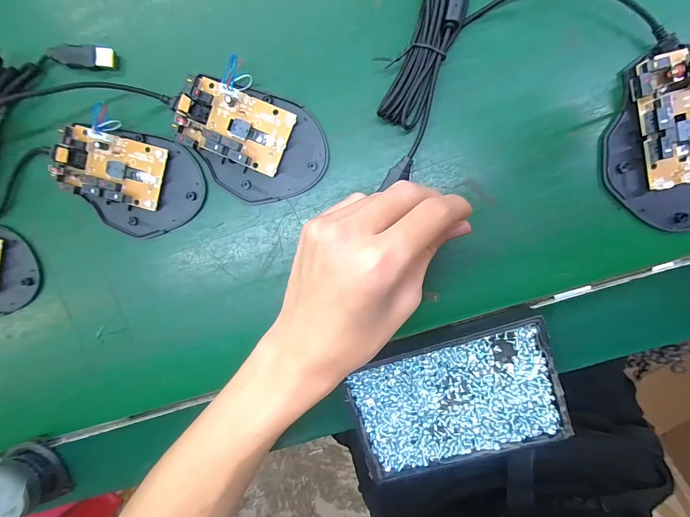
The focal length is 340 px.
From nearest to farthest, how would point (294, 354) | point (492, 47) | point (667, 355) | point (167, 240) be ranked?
point (294, 354) < point (492, 47) < point (167, 240) < point (667, 355)

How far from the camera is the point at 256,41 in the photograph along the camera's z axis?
230mm

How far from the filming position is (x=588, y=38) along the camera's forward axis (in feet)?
0.704

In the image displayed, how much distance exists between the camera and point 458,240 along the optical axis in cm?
23.4

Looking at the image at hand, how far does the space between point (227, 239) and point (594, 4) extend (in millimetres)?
280

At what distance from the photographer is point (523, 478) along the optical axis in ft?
1.027

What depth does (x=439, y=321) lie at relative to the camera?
9.46 inches

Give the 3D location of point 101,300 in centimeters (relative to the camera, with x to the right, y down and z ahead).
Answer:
(-18.5, 3.2, 26.1)

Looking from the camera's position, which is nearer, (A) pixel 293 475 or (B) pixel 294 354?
(B) pixel 294 354

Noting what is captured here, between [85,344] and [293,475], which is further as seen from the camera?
[293,475]

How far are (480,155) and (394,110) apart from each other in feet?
0.216

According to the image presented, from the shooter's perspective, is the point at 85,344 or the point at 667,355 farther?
the point at 667,355

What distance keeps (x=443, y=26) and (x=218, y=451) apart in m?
0.287

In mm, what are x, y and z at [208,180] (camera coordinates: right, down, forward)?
(-96, -55, 241)

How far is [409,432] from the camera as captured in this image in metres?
0.237

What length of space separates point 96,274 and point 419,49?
277mm

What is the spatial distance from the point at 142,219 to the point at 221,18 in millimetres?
149

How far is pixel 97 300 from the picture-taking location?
26.1 centimetres

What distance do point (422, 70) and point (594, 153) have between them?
4.83 inches

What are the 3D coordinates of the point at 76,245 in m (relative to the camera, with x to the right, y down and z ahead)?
(-0.199, -0.010, 0.254)

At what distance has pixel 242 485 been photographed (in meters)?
0.223

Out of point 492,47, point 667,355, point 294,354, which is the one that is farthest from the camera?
point 667,355

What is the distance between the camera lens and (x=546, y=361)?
22.1 centimetres
